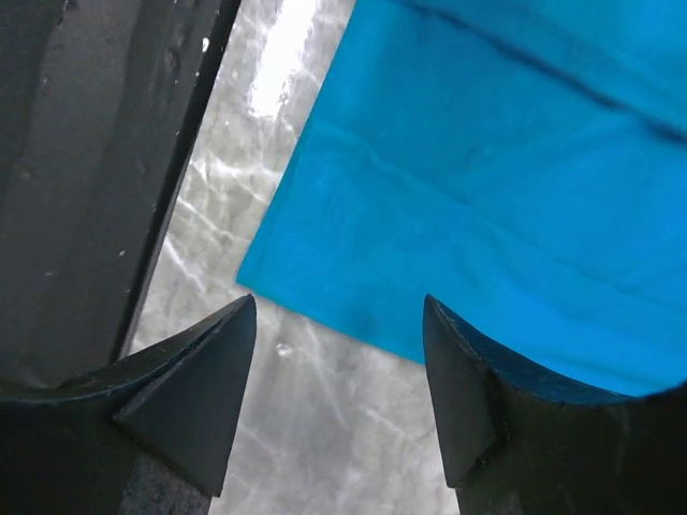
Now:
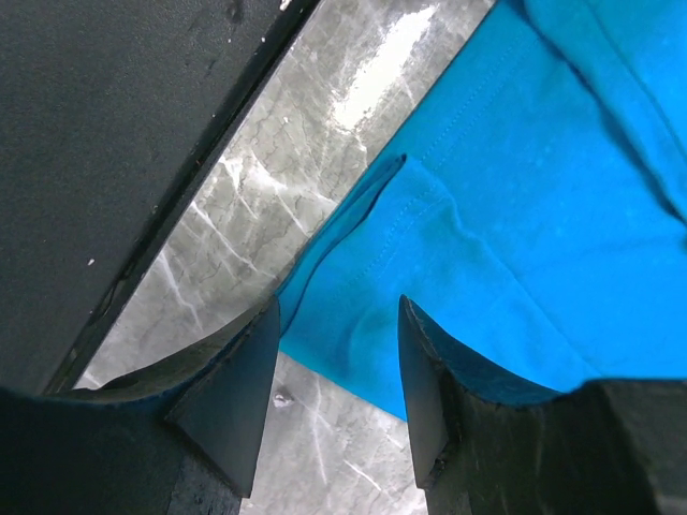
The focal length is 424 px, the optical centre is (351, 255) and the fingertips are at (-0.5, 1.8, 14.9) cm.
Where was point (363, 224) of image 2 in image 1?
[294, 181]
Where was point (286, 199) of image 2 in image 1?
[242, 179]
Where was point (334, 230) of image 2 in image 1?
[282, 194]
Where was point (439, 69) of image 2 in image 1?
[331, 52]
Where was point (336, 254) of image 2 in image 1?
[286, 211]
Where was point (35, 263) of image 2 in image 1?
[88, 259]
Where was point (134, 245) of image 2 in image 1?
[147, 236]
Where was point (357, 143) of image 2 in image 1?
[284, 124]
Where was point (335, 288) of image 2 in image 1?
[296, 240]
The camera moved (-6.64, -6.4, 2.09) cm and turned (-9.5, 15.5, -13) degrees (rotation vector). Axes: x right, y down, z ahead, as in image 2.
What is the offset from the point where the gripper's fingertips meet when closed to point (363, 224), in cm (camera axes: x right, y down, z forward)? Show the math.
Same point in image 1: (294, 181)
Lens distortion: small
Without the rotation = (294, 181) rotated by (9.5, -15.5, 13) degrees = (194, 71)
Shift in x = 194 − 363 = -169 px
Pixels from centre = 194 − 351 = -157 px
Depth = (focal length × move right − pixels from centre × move ahead) ÷ shift = (424 × (-6.64) − (-157) × 2.09) ÷ (-169) = (-2815.36 − (-328.13)) ÷ (-169) = -2487.23 ÷ (-169) = 14.7 cm
Right of the camera = (x − centre x) × depth ÷ focal length = (363 − 351) × 14.7 ÷ 424 = 0.4 cm
Down from the camera = (y − centre y) × depth ÷ focal length = (224 − 255) × 14.7 ÷ 424 = -1.1 cm
From the fingertips = (right, down, depth) − fingertips = (0.4, -1.1, 14.7) − (-0.5, 1.8, 14.9) = (0.9, -2.9, -0.2) cm
If I closed now, would that point be between the fingertips? no
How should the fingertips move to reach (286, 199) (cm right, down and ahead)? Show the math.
Same point in image 1: (242, 179)
Lens distortion: small
Without the rotation = (242, 179) rotated by (9.5, -15.5, 13) degrees = (131, 49)
Shift in x = 131 − 286 = -155 px
Pixels from centre = 131 − 351 = -220 px
Depth = (focal length × move right − pixels from centre × move ahead) ÷ shift = (424 × (-6.64) − (-220) × 2.09) ÷ (-155) = (-2815.36 − (-459.8)) ÷ (-155) = -2355.56 ÷ (-155) = 15.2 cm
Right of the camera = (x − centre x) × depth ÷ focal length = (286 − 351) × 15.2 ÷ 424 = -2.3 cm
Down from the camera = (y − centre y) × depth ÷ focal length = (199 − 255) × 15.2 ÷ 424 = -2.0 cm
From the fingertips = (right, down, depth) − fingertips = (-2.3, -2.0, 15.2) − (-0.5, 1.8, 14.9) = (-1.8, -3.8, 0.3) cm
If I closed now, would that point be between the fingertips? no
